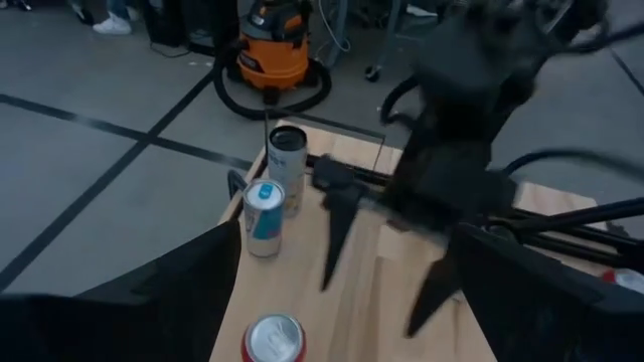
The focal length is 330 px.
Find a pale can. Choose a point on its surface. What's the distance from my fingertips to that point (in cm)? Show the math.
Where the fingertips would meet: pixel (354, 241), depth: about 11.0 cm
Pale can: pixel (287, 137), depth: about 46.4 cm
Forward = object depth - fingertip depth = 46.4 - 11.0 = 35.4 cm
Right of the fingertips: about -6.3 cm
Down from the fingertips: about -8.6 cm
Distance = sqrt(forward^2 + right^2 + down^2) = sqrt(35.4^2 + (-6.3)^2 + (-8.6)^2) = 37.0 cm
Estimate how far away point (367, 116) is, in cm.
223.6
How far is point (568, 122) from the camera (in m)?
2.420
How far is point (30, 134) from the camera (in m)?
1.775
